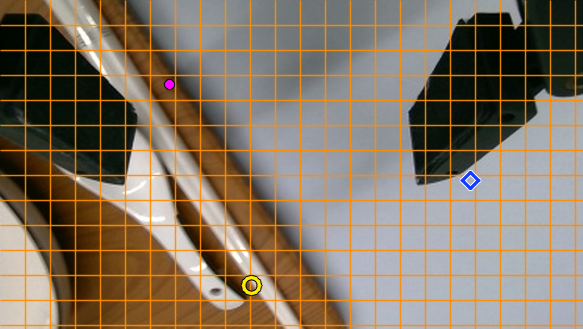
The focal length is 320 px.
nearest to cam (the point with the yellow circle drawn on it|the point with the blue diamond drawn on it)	the point with the blue diamond drawn on it
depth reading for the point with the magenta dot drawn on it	151 millimetres
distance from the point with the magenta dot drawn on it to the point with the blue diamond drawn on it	151 millimetres
